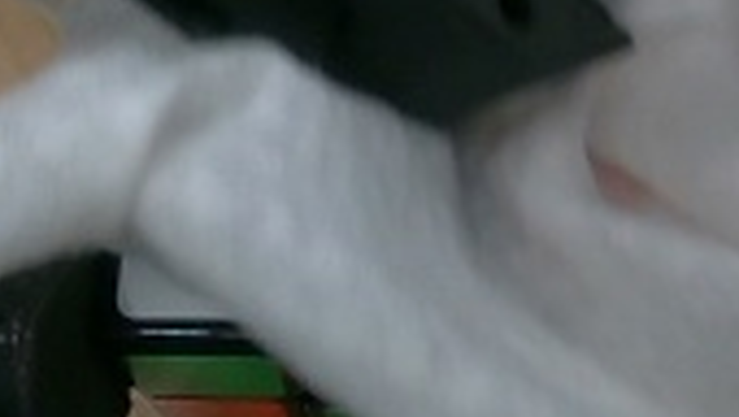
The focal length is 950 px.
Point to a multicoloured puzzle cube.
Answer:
(223, 393)

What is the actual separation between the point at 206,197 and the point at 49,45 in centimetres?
12.6

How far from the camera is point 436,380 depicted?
6.5 cm

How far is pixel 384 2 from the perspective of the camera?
0.201ft

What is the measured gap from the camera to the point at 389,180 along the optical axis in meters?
0.067

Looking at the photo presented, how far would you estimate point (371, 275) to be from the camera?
64 mm

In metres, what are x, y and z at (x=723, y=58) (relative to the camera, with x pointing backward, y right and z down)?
(-0.070, 0.025, -0.011)

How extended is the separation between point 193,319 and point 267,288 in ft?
0.057

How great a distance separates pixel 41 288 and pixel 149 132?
0.051ft

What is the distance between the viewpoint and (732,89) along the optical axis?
0.231 ft

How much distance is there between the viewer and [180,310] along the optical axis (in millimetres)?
76

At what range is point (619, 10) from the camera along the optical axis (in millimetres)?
70

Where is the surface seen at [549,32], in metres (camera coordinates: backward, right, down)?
(-0.063, 0.012, -0.012)

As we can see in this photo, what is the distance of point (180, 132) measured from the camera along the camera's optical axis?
62 mm
